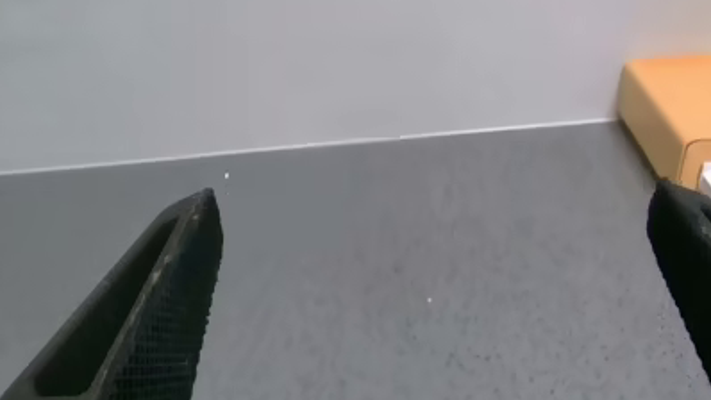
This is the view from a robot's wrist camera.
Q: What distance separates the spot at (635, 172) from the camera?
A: 0.642 m.
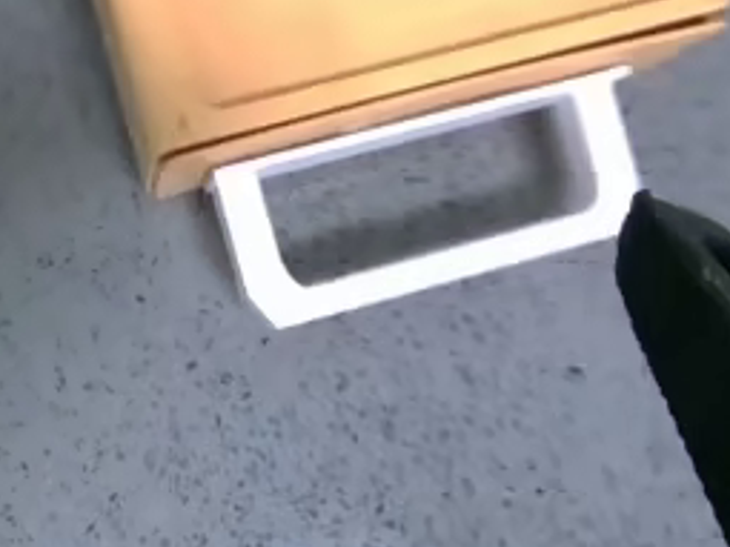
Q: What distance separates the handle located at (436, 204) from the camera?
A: 0.371 m.
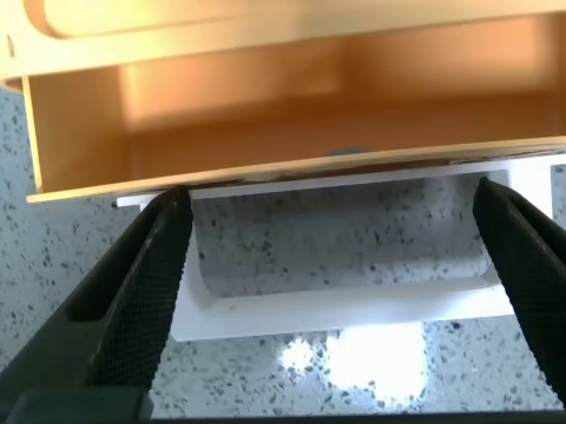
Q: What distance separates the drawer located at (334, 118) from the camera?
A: 0.162 m.
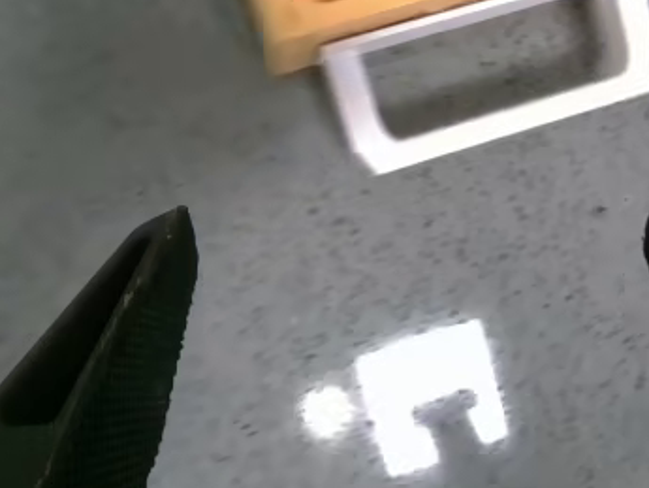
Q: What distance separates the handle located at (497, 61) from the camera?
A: 0.298 m.
